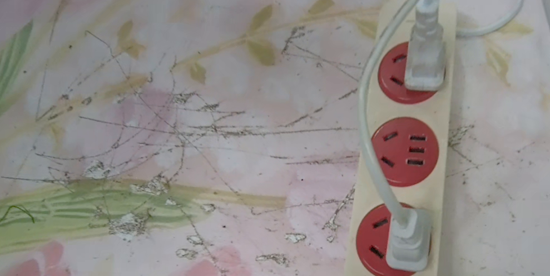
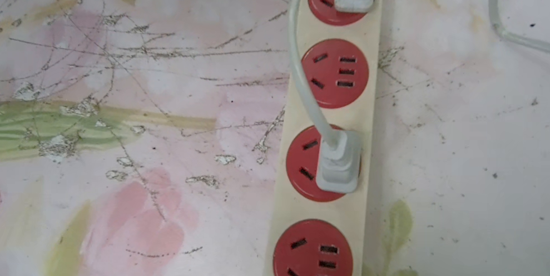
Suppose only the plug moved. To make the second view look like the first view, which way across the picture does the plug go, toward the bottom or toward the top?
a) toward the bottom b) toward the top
a
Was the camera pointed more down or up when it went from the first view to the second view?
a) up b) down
b
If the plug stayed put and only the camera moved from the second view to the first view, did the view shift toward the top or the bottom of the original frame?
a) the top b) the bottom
a
